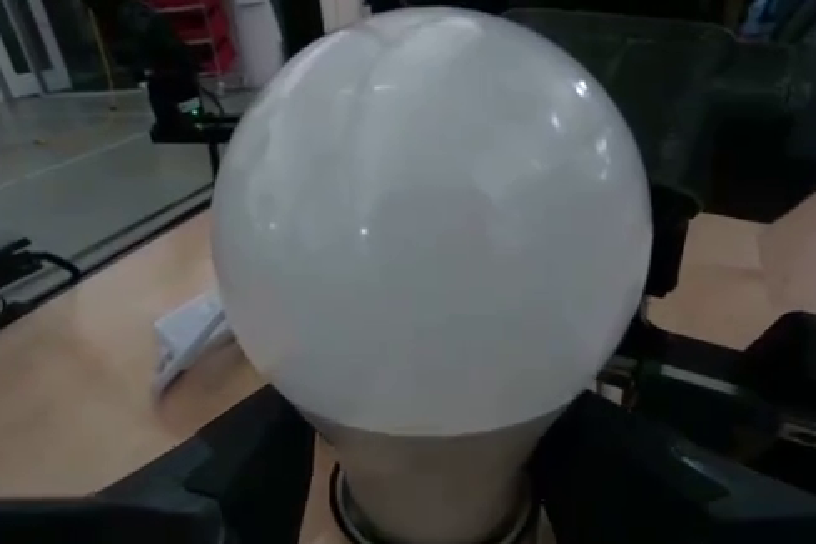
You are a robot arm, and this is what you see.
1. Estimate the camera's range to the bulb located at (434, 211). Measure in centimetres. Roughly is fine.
Roughly 6 centimetres from the viewpoint.
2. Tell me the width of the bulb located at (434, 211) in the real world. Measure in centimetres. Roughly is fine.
Looks like 5 centimetres.
